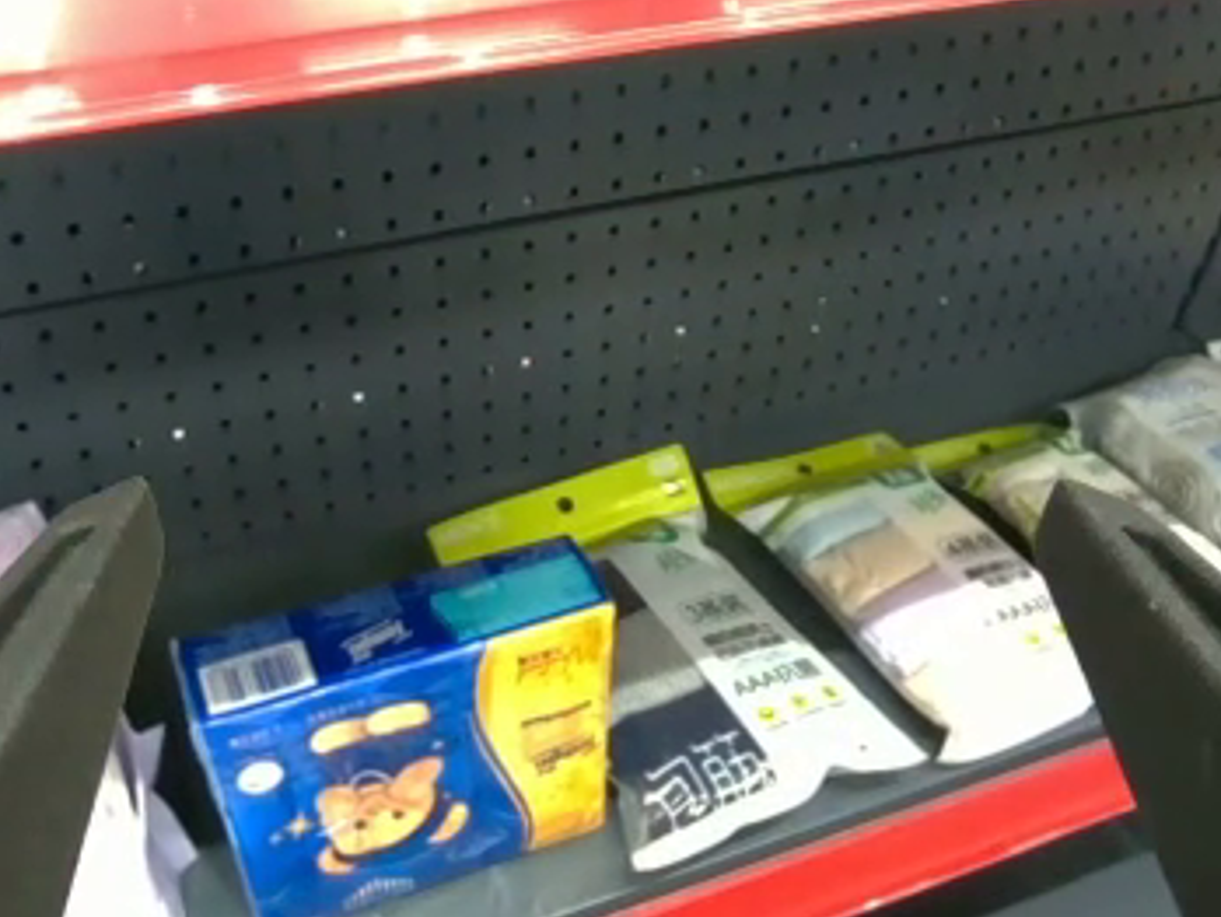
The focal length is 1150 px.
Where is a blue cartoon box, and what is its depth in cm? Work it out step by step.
Pixel: (393, 705)
Endpoints: (215, 791), (607, 686)
Size in the image = sqrt((607 - 215)**2 + (791 - 686)**2) = 406 px
Real size ~ 15.6 cm
Depth = focal length * real size / size in the image = 1150 * 15.6 / 406 = 44.2 cm
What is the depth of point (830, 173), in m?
0.624
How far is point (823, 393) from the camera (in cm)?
71.9
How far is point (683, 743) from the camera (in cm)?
52.2
